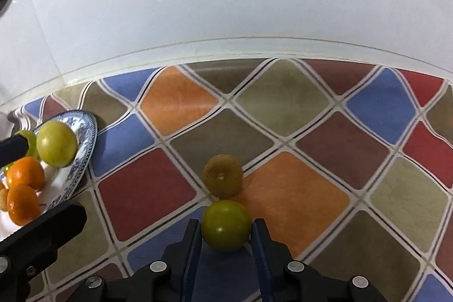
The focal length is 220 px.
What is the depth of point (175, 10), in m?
0.178
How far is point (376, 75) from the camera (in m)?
0.163
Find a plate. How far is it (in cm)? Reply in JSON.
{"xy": [89, 138], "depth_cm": 19.9}
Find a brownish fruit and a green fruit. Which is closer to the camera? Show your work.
Brownish fruit: pixel (223, 176), depth ≈ 13.7 cm
Green fruit: pixel (226, 229), depth ≈ 10.8 cm
Depths: 10.8 < 13.7
Answer: green fruit
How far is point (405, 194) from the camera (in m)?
0.129
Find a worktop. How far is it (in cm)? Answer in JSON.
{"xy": [329, 195], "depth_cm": 14.1}
